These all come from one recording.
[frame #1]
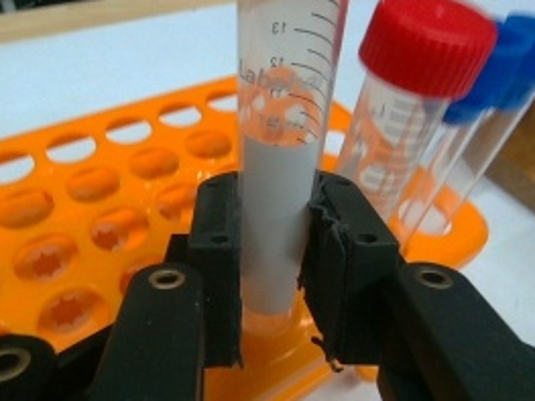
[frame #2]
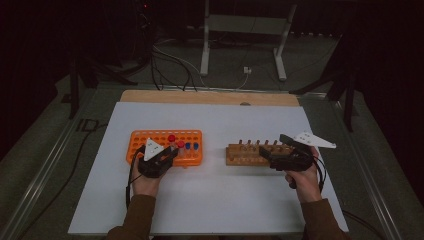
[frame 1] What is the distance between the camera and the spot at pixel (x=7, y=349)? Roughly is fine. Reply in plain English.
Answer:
Maybe 2 in.
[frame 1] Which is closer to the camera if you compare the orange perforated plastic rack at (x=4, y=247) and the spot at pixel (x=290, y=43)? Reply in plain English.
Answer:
The nearer one is the spot at pixel (x=290, y=43).
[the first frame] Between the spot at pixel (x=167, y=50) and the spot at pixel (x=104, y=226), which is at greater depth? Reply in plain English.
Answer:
It's the spot at pixel (x=167, y=50).
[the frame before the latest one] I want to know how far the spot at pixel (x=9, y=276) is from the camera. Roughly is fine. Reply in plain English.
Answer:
5 in, roughly.
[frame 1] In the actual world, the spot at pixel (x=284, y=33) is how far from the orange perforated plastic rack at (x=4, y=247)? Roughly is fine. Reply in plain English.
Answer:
My estimate is 4 in.
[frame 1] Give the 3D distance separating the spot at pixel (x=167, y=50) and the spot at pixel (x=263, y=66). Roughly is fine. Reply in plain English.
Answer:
Straight line: 11 in.
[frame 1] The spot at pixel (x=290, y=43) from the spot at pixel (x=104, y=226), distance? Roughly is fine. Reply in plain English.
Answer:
Best guess: 4 in.
